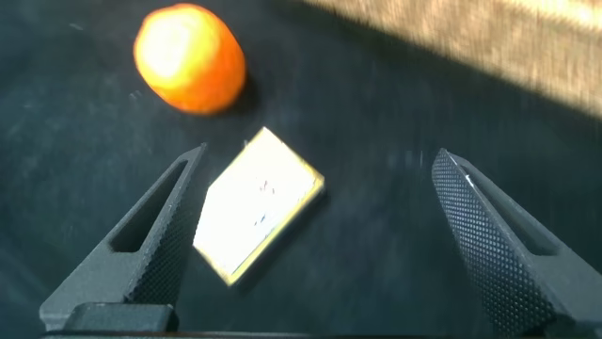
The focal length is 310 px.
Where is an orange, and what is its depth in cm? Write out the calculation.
Pixel: (189, 56)
Opposite edges: (156, 92), (224, 24)
Apparent size = sqrt((224 - 156)**2 + (92 - 24)**2) = 96 px
Real size ~ 6.6 cm
Distance from the camera = focal length * real size / apparent size = 310 * 6.6 / 96 = 21.3 cm
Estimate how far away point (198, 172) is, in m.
0.108
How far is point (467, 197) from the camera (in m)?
0.106
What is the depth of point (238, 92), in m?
0.235
